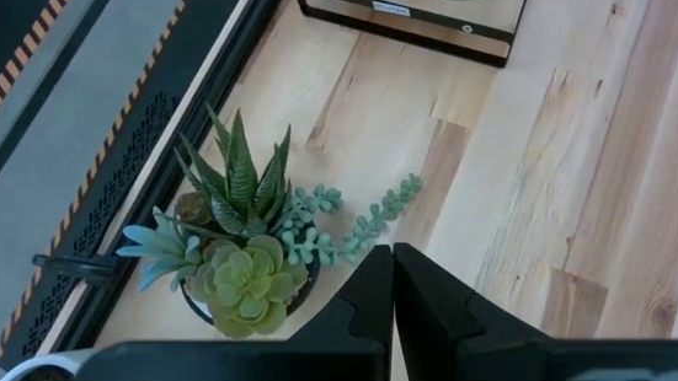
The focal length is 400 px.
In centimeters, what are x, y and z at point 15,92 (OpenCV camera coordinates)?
(-135.6, -41.0, 170.4)

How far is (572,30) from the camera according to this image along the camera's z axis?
0.339 metres

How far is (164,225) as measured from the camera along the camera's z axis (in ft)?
0.834

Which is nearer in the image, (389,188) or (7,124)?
(389,188)

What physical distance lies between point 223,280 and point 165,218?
53mm

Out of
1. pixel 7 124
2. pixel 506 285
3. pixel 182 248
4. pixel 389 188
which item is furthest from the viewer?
pixel 7 124

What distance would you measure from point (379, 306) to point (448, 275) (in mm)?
21

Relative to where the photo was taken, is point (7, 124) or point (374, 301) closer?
point (374, 301)

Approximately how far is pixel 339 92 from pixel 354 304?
317mm

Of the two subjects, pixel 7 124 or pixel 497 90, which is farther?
pixel 7 124

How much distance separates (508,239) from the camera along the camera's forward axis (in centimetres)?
30.1

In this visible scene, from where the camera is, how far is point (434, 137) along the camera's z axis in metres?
0.336

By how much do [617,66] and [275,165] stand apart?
29.5 centimetres

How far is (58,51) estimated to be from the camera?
1.730 meters

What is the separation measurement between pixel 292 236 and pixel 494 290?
0.156 meters

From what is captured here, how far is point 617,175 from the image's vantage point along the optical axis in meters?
0.298

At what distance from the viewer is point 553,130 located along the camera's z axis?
31.8cm

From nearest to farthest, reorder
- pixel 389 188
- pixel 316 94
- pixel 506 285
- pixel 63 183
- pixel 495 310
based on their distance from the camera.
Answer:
1. pixel 495 310
2. pixel 506 285
3. pixel 389 188
4. pixel 316 94
5. pixel 63 183

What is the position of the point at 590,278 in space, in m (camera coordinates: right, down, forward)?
(0.183, 0.064, 0.282)

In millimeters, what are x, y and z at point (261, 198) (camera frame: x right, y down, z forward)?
(-47, 5, 247)

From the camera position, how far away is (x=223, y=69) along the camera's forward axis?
37.9cm

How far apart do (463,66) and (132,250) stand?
29.9 centimetres

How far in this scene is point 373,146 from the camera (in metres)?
0.345
